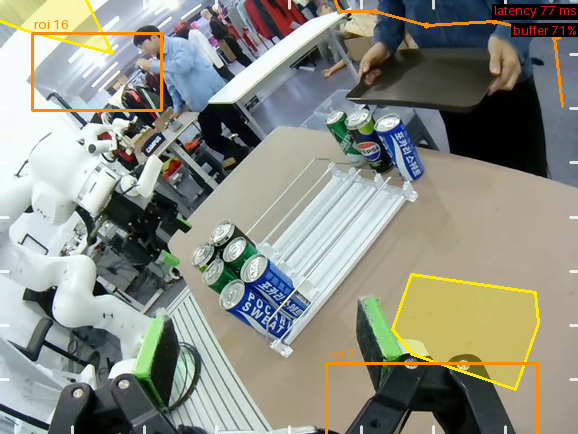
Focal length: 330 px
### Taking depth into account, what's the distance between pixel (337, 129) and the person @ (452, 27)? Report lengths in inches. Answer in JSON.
{"answer_in": 16}

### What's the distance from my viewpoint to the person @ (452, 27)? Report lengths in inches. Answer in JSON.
{"answer_in": 25}

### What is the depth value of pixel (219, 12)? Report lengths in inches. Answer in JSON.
{"answer_in": 158}

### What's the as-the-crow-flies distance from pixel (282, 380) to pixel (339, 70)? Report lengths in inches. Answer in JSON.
{"answer_in": 143}

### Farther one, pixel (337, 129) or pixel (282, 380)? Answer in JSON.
{"answer": "pixel (337, 129)"}

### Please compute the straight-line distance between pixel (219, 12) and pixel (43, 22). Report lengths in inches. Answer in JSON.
{"answer_in": 100}

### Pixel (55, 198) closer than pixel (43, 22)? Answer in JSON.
{"answer": true}

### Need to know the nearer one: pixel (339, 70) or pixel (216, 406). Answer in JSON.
{"answer": "pixel (216, 406)"}

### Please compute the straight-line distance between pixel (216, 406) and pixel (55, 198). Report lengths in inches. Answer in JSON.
{"answer_in": 24}

